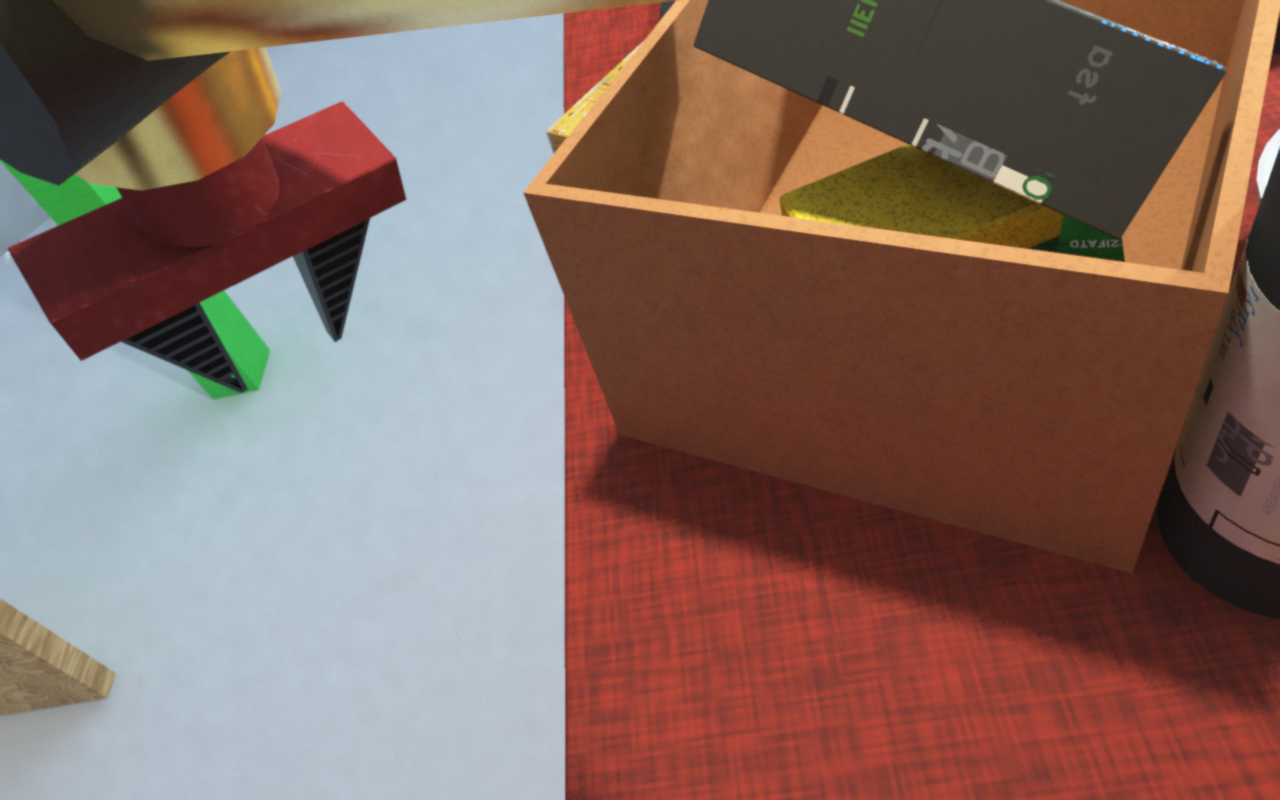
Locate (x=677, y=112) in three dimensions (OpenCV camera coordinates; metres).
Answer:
(0.020, -0.150, 0.483)

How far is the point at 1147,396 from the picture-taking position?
0.323 meters

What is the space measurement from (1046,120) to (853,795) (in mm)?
275

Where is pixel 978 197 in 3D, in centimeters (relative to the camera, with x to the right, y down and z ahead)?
(15.2, -9.1, 41.7)

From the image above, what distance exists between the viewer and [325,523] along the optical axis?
1.644 meters

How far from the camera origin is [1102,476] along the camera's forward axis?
14.38 inches

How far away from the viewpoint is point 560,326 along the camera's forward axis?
1834 millimetres

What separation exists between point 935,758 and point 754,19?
0.315 meters

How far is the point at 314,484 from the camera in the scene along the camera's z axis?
1.711 meters

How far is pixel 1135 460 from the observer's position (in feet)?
1.149

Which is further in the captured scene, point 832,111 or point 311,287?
point 832,111

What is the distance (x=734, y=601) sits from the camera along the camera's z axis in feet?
1.439

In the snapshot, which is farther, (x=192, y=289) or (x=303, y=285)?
(x=303, y=285)

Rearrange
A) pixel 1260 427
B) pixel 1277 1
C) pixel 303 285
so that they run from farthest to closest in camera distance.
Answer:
pixel 303 285
pixel 1277 1
pixel 1260 427

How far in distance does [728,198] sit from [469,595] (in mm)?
1065

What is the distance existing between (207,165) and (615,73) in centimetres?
35.7

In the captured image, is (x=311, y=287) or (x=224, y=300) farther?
(x=224, y=300)

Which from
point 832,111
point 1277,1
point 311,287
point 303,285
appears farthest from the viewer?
point 303,285

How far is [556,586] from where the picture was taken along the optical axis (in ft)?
4.767

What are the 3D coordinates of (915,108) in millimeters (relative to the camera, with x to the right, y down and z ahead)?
(112, -118, 377)

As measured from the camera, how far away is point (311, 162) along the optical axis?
1.287 ft

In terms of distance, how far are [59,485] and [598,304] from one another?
6.078ft

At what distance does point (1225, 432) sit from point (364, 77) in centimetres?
275.0
